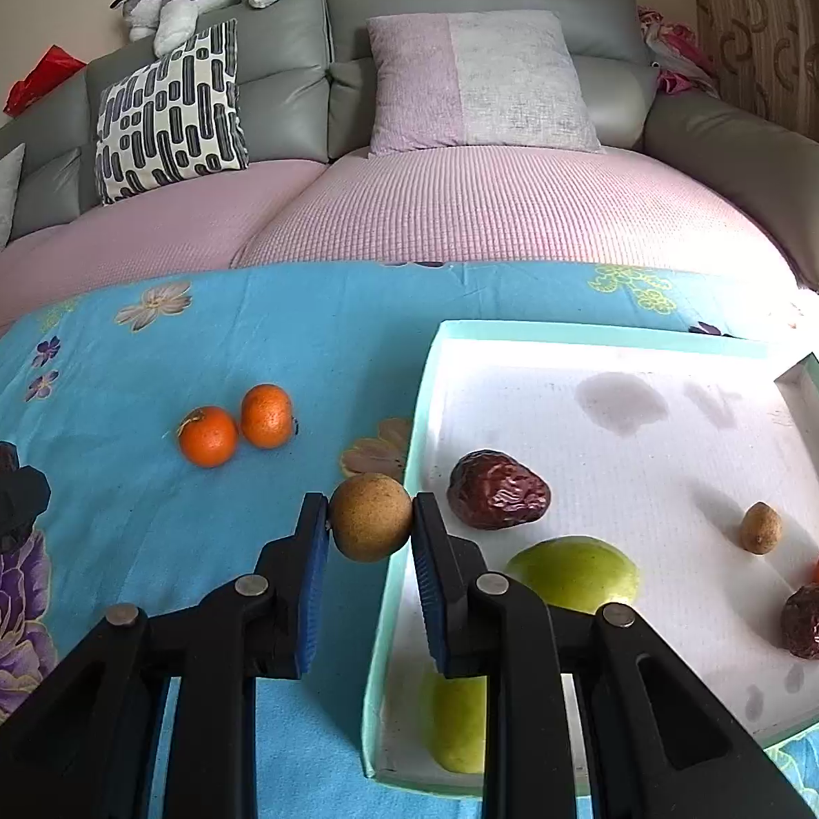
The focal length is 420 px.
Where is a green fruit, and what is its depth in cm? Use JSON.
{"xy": [582, 574], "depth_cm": 12.4}
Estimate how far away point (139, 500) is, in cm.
21.9
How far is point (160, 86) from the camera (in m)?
0.654
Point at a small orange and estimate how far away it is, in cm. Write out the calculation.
Location: (207, 431)
Endpoints: (202, 406), (212, 466)
Size in pixels = √((212 - 202)² + (466 - 406)²) = 61 px
True size ≈ 3.4 cm
Distance = focal length · true size / size in pixels = 420 · 3.4 / 61 = 23.4 cm
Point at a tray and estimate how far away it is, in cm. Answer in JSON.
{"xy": [655, 434], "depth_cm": 19.5}
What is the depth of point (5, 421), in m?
0.287
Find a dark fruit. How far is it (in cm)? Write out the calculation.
Location: (491, 493)
Endpoints: (475, 527), (517, 461)
Size in pixels = √((517 - 475)² + (527 - 461)²) = 78 px
True size ≈ 3.3 cm
Distance = focal length · true size / size in pixels = 420 · 3.3 / 78 = 17.8 cm
